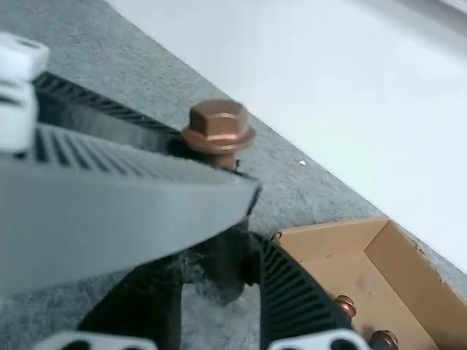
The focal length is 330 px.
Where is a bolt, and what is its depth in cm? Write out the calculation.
Position in the image: (217, 133)
Edge pixels: (190, 110), (246, 147)
Apparent size = √((246 − 190)² + (147 − 110)²) = 67 px
Real size ≈ 1.9 cm
Depth = focal length × real size / apparent size = 330 × 1.9 / 67 = 9.4 cm
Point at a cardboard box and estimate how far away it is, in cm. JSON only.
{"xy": [363, 260], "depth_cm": 34.5}
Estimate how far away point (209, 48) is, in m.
0.54
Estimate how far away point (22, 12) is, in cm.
47.4
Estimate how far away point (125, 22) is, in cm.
61.1
